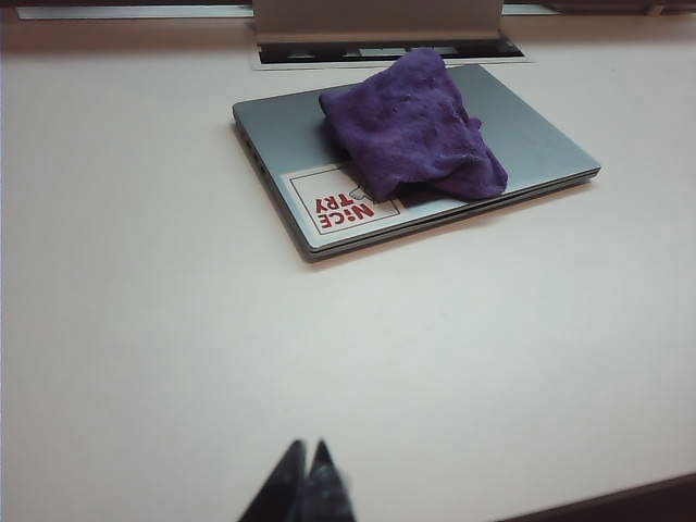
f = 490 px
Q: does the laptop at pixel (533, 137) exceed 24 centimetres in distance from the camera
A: Yes.
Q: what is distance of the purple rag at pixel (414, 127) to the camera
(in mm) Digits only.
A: 447
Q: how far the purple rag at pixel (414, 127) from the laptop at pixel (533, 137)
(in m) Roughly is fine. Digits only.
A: 0.17
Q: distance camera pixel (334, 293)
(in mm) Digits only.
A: 397
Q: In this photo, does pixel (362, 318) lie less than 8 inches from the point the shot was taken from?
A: No.
